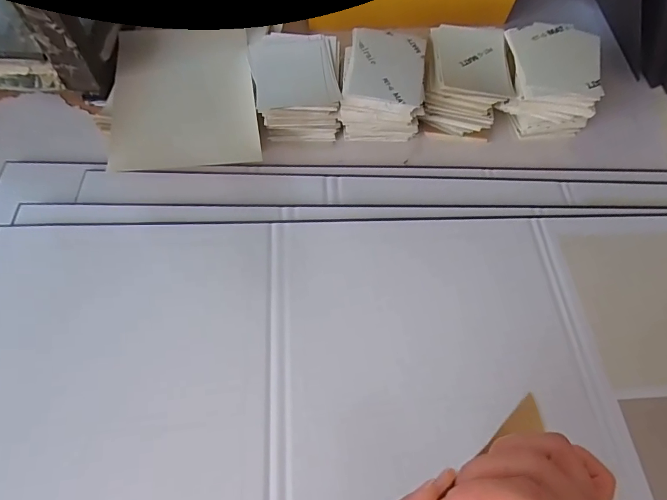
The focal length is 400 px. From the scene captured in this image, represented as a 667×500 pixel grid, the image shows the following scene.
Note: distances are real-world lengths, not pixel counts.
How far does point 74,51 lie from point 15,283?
0.254 m

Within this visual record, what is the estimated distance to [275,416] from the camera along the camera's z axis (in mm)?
339

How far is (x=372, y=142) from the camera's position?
50.4 cm

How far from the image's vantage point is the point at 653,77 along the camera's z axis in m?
0.570

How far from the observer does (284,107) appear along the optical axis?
0.445m

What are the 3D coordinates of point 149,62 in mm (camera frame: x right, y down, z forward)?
(-225, -229, 494)

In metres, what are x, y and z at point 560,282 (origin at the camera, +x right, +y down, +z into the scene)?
(0.232, 0.033, 0.413)

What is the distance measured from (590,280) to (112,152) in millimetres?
600

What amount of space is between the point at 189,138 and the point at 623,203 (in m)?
0.524

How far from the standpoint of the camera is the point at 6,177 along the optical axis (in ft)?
1.449

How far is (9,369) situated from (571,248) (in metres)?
0.636

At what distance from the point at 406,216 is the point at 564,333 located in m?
0.191

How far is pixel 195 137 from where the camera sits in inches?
19.19

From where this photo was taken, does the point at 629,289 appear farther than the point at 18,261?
Yes

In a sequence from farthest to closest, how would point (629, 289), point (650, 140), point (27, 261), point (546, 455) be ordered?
point (650, 140), point (629, 289), point (27, 261), point (546, 455)

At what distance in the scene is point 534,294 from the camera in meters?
0.406

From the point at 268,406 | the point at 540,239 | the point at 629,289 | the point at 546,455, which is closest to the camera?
the point at 546,455

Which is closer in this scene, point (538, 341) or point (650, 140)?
point (538, 341)

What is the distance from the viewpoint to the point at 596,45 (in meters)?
0.471

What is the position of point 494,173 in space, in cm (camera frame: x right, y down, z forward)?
(19.4, -9.2, 48.9)

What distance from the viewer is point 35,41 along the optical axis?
42.7 cm

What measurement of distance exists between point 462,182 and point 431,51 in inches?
6.72

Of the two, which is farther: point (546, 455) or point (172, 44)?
point (172, 44)
